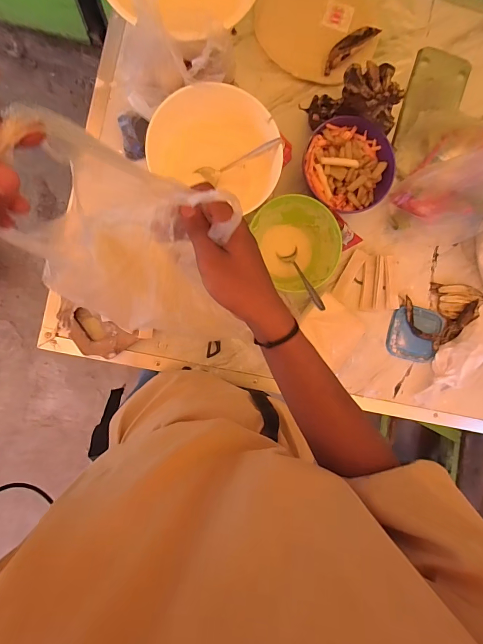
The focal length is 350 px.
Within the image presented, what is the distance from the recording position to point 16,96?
1294mm

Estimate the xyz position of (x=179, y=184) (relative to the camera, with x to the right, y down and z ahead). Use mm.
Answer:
(-46, -103, 263)

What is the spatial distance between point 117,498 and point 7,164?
239 mm

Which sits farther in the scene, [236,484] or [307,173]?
[307,173]

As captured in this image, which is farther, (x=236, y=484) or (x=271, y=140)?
(x=271, y=140)

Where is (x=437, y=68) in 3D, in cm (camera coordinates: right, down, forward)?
(35.3, -45.7, 63.4)

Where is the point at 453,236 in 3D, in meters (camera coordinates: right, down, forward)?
(0.385, -0.155, 0.643)

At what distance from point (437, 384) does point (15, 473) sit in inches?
54.18

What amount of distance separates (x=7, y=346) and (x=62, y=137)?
132.2 centimetres

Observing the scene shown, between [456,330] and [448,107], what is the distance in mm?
399

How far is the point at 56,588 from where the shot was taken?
0.21 meters

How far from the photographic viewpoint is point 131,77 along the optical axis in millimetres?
536

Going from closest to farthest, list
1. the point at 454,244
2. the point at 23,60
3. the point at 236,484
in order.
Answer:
the point at 236,484
the point at 454,244
the point at 23,60

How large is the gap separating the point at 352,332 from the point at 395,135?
1.207ft

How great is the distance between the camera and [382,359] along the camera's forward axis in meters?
0.65

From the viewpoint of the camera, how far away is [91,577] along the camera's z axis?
0.700 feet

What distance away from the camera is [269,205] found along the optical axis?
558 millimetres

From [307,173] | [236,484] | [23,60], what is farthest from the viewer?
[23,60]

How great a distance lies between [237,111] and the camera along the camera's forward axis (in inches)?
20.51

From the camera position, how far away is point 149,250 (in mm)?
304

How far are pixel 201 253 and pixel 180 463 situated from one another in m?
0.18

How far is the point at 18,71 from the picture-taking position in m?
1.24

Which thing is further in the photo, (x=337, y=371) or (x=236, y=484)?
(x=337, y=371)
